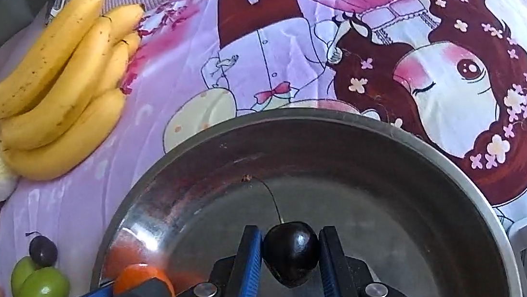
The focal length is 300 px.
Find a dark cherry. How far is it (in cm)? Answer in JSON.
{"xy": [290, 246], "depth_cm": 11.3}
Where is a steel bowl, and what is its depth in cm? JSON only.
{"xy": [402, 208], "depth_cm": 14.5}
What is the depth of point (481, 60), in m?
0.177
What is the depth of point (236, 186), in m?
0.184
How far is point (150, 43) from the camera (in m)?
0.288
